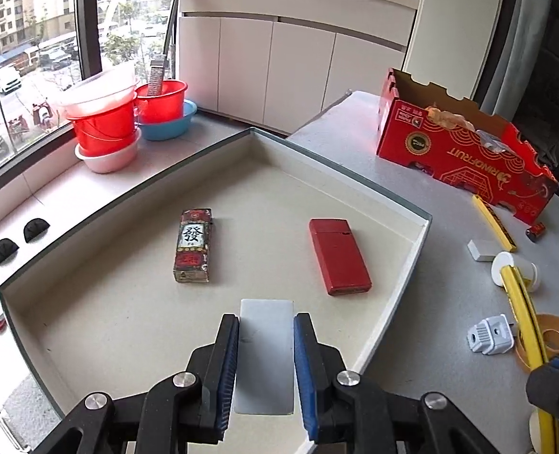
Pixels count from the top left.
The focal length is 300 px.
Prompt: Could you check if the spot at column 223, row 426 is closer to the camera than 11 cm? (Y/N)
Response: Y

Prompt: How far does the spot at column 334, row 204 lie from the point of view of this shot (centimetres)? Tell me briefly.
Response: Depth: 28 cm.

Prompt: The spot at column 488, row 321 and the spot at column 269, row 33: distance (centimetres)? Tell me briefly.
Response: 133 cm

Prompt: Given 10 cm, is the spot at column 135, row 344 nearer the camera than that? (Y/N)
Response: N

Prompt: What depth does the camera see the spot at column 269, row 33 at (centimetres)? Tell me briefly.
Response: Roughly 111 cm.

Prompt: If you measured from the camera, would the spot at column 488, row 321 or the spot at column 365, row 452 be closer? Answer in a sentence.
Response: Pretty sure it's the spot at column 365, row 452.

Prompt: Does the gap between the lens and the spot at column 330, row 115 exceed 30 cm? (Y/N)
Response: Y

